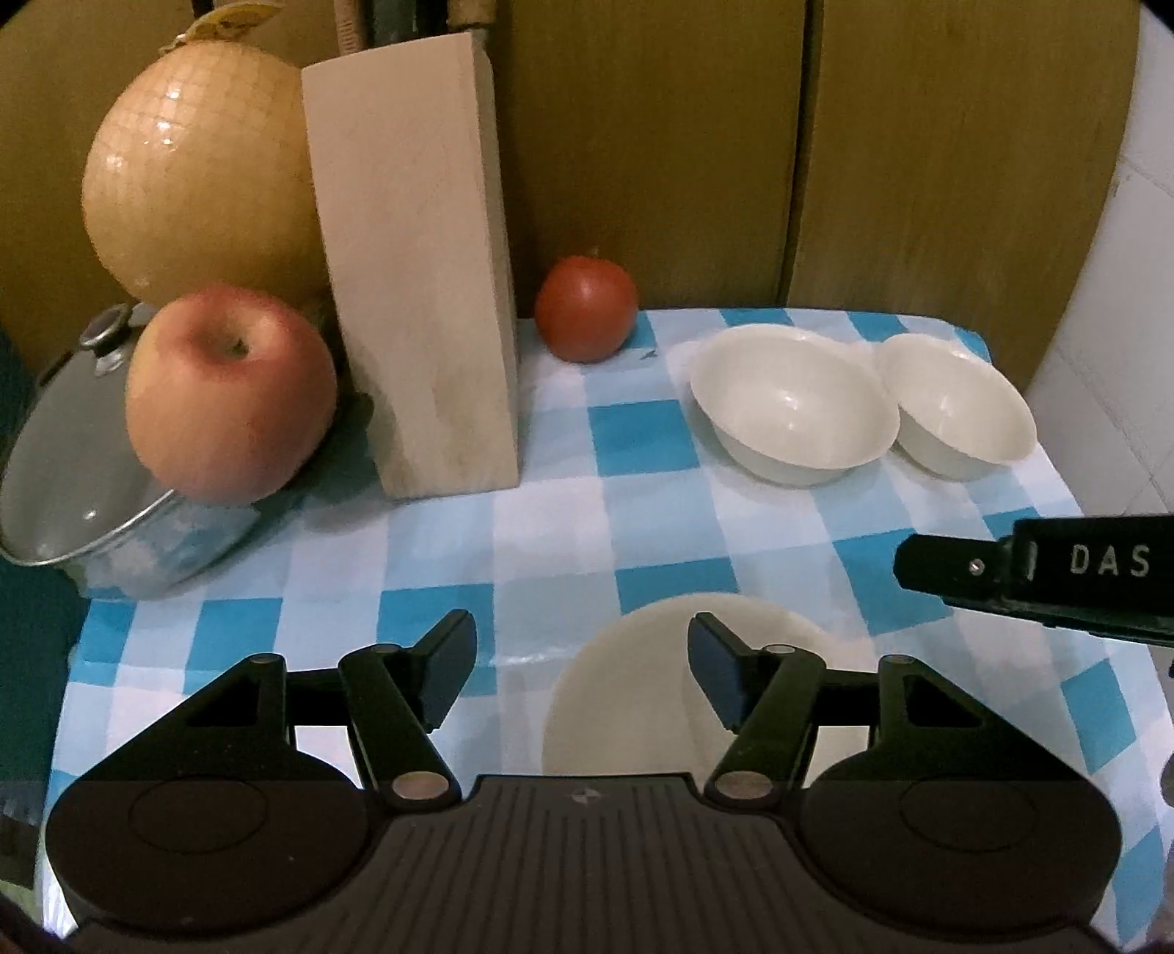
Question: If someone pokes the right side of the wooden knife block at pixel (401,127) from the camera's perspective, does it slide closer or farther with respect to the tomato at pixel (585,310)?
Answer: farther

Question: If the photo is flipped horizontally, on which side of the wooden knife block at pixel (401,127) would the tomato at pixel (585,310) appear: right or left?
Answer: left

Question: Which of the wooden knife block at pixel (401,127) or the tomato at pixel (585,310) leaves more empty space between itself and the bottom of the image?
Answer: the wooden knife block

Question: Is the sign of range_to(the tomato at pixel (585,310)) minus range_to(the wooden knife block at pixel (401,127)) negative or positive?
Answer: positive

